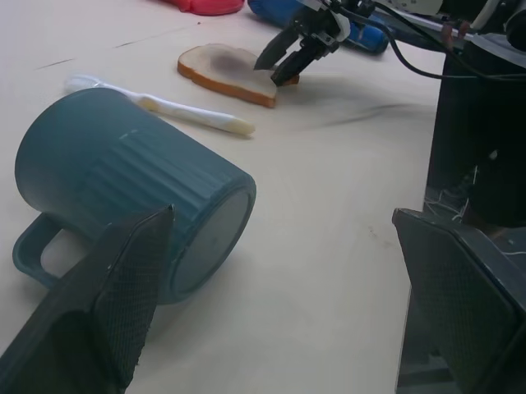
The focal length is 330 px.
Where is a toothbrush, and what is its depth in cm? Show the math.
Location: (219, 121)
Opposite edges: (66, 81), (254, 127)
Size in pixels = √((254 - 66)² + (127 - 81)²) = 194 px
Actual size ≈ 18.5 cm
Depth = focal length × actual size / size in pixels = 330 × 18.5 / 194 = 31.5 cm
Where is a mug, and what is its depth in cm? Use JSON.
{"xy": [99, 162], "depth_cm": 13.7}
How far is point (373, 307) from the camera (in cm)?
19.4
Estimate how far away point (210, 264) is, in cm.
15.9
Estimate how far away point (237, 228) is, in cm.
17.1
